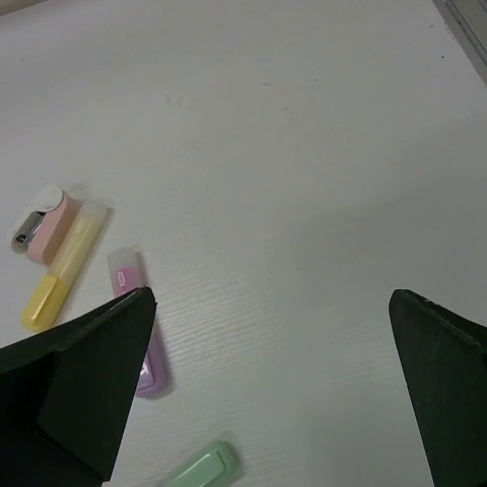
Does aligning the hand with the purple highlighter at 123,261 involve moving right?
no

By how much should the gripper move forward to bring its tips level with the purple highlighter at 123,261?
11.5 centimetres

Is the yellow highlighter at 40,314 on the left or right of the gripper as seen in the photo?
left

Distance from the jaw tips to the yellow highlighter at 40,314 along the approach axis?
7.7 centimetres

